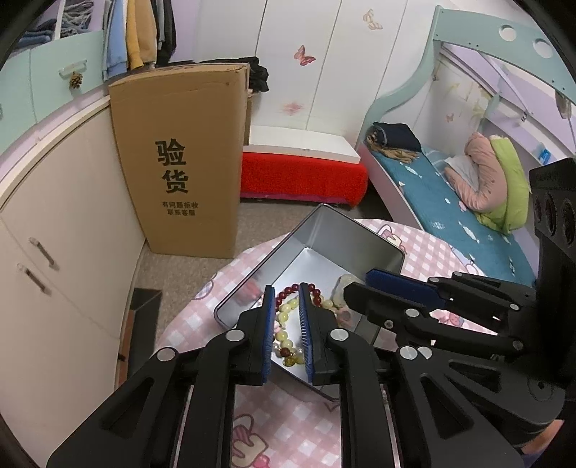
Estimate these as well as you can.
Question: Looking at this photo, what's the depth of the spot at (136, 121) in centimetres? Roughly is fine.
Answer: 51

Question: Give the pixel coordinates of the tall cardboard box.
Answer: (180, 158)

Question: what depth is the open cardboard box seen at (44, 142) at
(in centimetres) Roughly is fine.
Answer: No open cardboard box visible

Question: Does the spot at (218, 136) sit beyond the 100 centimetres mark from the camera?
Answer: No

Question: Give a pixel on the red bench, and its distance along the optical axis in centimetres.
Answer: (302, 176), 120 centimetres

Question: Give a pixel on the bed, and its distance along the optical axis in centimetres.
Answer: (460, 205), 105 centimetres

